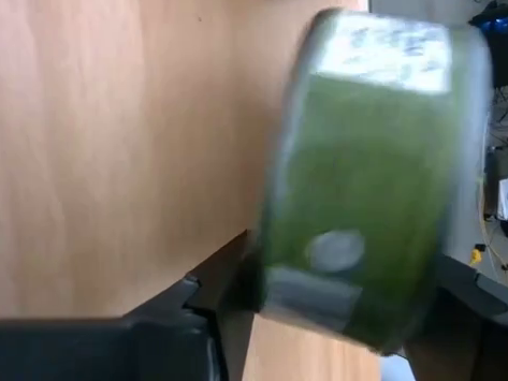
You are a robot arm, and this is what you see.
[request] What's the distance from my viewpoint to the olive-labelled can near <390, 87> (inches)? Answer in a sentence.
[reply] In camera coordinates, the olive-labelled can near <390, 87> has a depth of 3 in.
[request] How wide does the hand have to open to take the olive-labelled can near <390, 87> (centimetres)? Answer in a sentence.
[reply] The estimated width of the olive-labelled can near <390, 87> is 4 cm.
